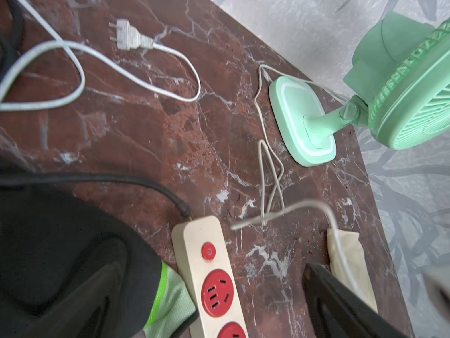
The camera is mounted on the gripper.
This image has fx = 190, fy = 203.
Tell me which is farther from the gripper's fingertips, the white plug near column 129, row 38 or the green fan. The green fan
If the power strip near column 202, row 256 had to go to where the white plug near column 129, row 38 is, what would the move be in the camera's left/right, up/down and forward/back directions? 3.5 inches left / 8.8 inches up / 1.7 inches forward
